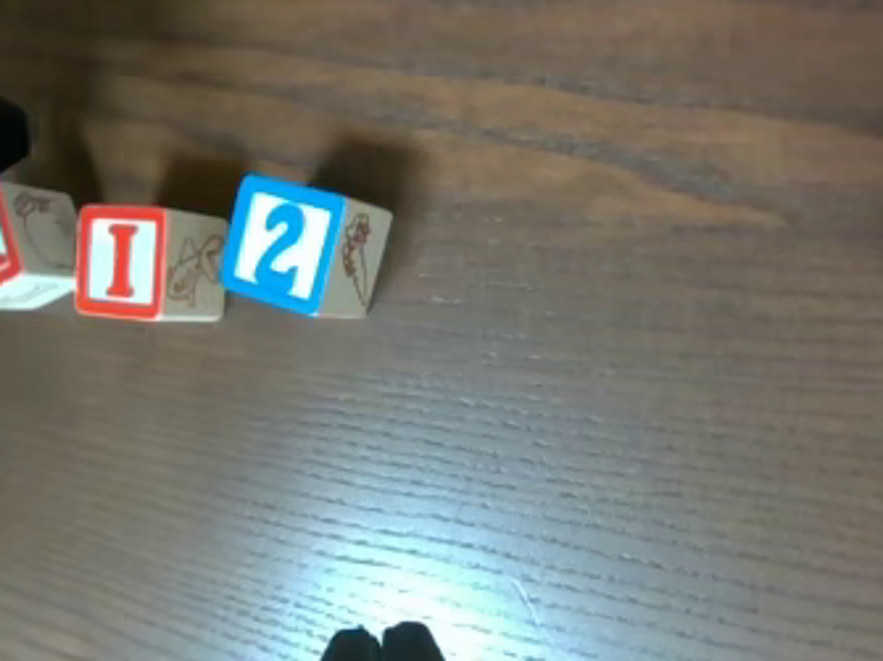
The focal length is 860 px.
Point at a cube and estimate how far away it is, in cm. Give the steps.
Pixel: (151, 248)
Endpoints: (147, 321), (154, 208)
Size in pixels = sqrt((154 - 147)^2 + (321 - 208)^2) = 113 px
Physical size ≈ 3.0 cm
Distance from the camera = focal length * physical size / size in pixels = 860 * 3.0 / 113 = 22.8 cm
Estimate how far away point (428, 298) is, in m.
0.226
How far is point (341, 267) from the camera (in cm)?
21.0
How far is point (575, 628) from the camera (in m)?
0.215
